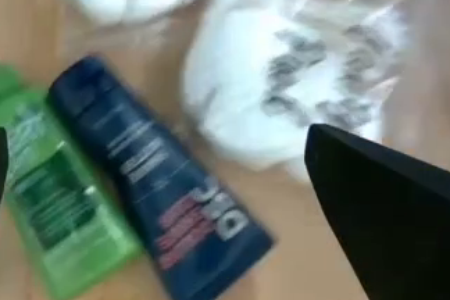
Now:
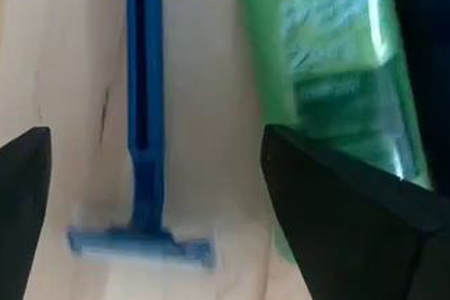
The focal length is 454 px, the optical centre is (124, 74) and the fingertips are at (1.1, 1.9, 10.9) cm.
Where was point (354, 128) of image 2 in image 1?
[57, 193]
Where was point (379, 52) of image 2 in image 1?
[53, 146]
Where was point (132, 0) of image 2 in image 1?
out of view
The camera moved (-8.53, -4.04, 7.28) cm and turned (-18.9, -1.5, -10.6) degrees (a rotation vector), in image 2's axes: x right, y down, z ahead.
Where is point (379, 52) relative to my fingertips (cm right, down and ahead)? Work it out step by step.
Match in image 1: (53, 146)
Lens distortion: small
Corrected for the turn = (53, 146) rotated by (18.9, 1.5, 10.6) degrees = (67, -18)
Parallax in x = 67 − 379 = -312 px
Pixels from centre = 67 − 124 = -57 px
Depth = (focal length × move right − pixels from centre × move ahead) ÷ parallax = (454 × (-8.53) − (-57) × 7.28) ÷ (-312) = (-3872.62 − (-414.96)) ÷ (-312) = -3457.66 ÷ (-312) = 11.1 cm
Right of the camera = (x − centre x) × depth ÷ focal length = (379 − 124) × 11.1 ÷ 454 = 6.2 cm
Down from the camera = (y − centre y) × depth ÷ focal length = (52 − 74) × 11.1 ÷ 454 = -0.5 cm
From the fingertips = (right, down, depth) − fingertips = (6.2, -0.5, 11.1) − (1.1, 1.9, 10.9) = (5.1, -2.4, 0.2) cm
Between the fingers? no
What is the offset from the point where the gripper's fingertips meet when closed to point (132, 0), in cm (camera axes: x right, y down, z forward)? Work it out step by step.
Match in image 1: out of view, so can't triangulate
Estimated depth ≈ 12.9 cm
Right of the camera = (x − centre x) × depth ÷ focal length = (132 − 124) × 12.9 ÷ 454 = 0.2 cm
Down from the camera = (y − centre y) × depth ÷ focal length = (0 − 74) × 12.9 ÷ 454 = -2.1 cm
From the fingertips = (right, down, depth) − fingertips = (0.2, -2.1, 12.9) − (1.1, 1.9, 10.9) = (-0.9, -4.0, 2.0) cm
Between the fingers? no
